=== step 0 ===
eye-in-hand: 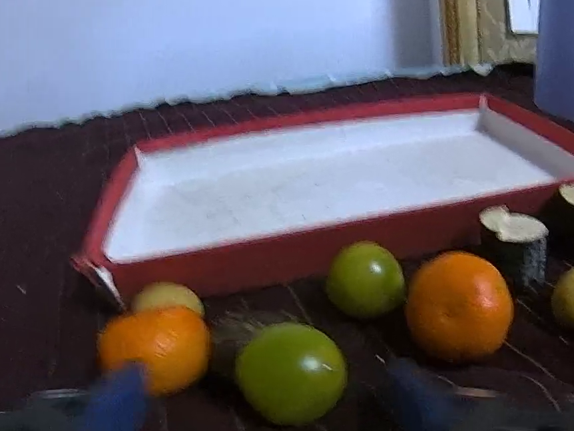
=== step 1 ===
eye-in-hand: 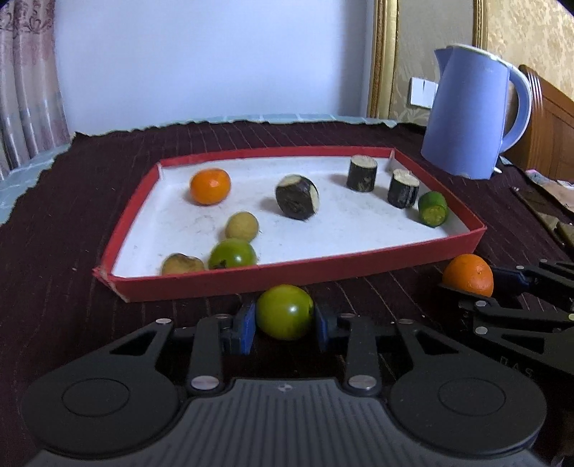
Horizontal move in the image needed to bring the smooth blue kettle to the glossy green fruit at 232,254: left.
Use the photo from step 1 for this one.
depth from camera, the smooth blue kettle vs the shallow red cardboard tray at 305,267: farther
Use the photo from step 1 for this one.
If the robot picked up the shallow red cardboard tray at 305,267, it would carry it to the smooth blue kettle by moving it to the right in the frame.
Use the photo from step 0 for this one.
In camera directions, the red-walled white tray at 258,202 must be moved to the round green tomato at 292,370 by 1 cm to the right, 7 cm down and 19 cm back.
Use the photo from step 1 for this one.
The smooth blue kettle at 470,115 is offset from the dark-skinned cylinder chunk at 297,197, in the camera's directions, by 29 cm to the right, 16 cm up and 8 cm forward.
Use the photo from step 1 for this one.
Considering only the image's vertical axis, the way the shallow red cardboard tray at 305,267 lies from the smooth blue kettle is down.
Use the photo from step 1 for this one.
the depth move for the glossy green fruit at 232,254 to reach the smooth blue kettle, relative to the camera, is farther
